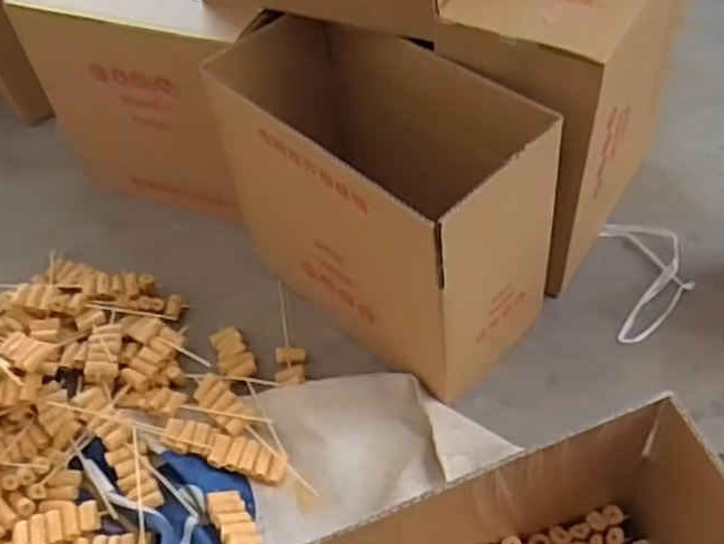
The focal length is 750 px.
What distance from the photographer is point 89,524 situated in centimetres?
84.2

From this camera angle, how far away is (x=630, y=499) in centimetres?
63.0

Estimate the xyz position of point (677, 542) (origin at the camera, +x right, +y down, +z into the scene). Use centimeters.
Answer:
(24.5, 20.9, 57.7)

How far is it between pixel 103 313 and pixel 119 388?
0.125 metres

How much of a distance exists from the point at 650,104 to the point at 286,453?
0.651 meters

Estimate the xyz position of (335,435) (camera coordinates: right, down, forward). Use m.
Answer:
(-0.031, 0.189, 0.874)

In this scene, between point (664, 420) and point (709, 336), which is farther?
point (709, 336)

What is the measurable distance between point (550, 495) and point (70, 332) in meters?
0.686

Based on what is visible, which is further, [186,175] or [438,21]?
[186,175]

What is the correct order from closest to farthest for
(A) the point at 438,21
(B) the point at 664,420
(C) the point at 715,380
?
(B) the point at 664,420 → (A) the point at 438,21 → (C) the point at 715,380

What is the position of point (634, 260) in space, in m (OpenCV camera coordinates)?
(0.363, -0.015, 0.993)

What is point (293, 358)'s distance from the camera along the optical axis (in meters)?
0.957

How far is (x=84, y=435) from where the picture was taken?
0.905 meters

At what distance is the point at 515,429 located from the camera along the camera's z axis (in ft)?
2.815

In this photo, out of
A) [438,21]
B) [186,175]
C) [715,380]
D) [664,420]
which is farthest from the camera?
[186,175]

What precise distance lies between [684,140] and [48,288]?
3.152ft

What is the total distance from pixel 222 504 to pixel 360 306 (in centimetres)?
27.3

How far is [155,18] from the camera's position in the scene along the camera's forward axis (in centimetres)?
95.1

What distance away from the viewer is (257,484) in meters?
0.868

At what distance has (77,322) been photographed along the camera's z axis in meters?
1.004

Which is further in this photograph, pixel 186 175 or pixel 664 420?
pixel 186 175

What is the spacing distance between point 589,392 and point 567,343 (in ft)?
0.278

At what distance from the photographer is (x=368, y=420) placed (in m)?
0.881
